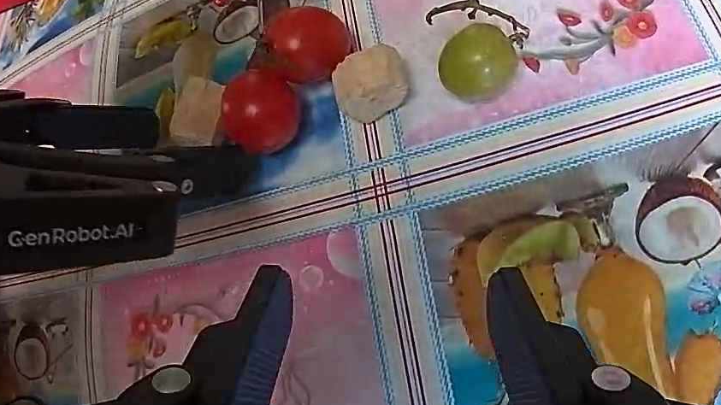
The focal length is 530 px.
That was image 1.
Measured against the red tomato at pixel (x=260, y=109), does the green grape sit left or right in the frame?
right
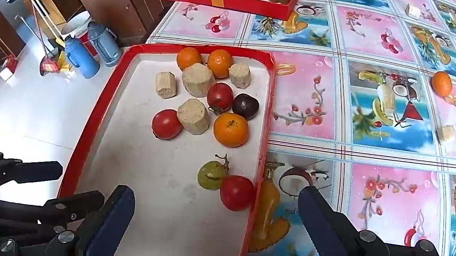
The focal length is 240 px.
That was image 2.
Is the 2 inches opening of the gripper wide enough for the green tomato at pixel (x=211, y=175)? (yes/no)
yes
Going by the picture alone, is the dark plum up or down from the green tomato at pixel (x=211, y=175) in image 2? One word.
up
